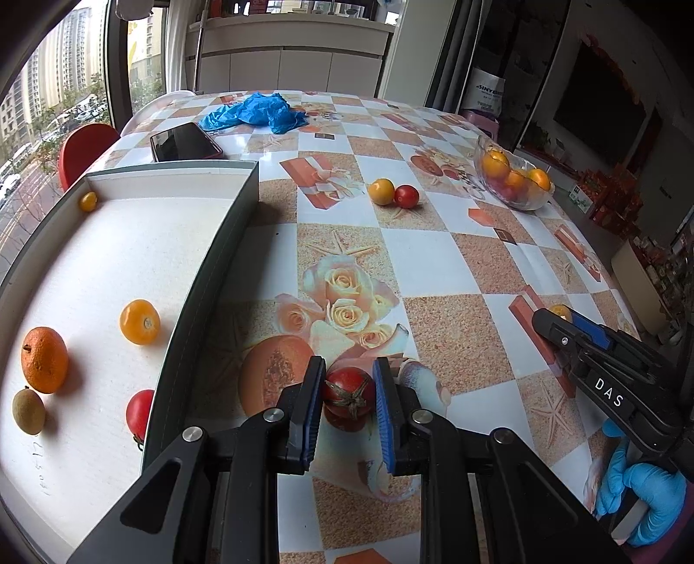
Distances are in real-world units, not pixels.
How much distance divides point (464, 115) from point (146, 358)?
1855mm

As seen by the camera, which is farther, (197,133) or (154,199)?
(197,133)

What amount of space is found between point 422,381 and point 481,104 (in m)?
1.826

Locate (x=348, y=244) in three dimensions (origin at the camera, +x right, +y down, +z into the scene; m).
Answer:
(-0.001, -0.036, 0.183)

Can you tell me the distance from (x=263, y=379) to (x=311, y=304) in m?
0.050

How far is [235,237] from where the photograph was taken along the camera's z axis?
15.5 cm

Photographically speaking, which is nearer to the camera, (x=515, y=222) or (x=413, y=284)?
(x=413, y=284)

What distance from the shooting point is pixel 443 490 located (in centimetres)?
4.8

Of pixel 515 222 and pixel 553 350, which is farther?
pixel 515 222

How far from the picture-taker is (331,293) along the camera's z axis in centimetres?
15.6

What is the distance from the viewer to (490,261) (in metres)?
0.203

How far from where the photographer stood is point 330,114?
1.211 feet

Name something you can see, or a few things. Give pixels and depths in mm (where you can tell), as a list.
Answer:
- white tray (208,260): 116 mm
- yellow tomato (139,322): 100 mm
- small brown fruit (28,411)
- patterned table (416,256): 188 mm
- red tomato (348,392): 105 mm

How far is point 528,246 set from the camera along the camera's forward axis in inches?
9.30

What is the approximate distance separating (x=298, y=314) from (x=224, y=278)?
0.166 feet

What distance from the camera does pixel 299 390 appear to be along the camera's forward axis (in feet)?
0.322

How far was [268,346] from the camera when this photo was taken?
0.130 m

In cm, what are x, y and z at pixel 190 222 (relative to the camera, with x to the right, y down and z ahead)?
(-12.0, -5.6, 17.0)
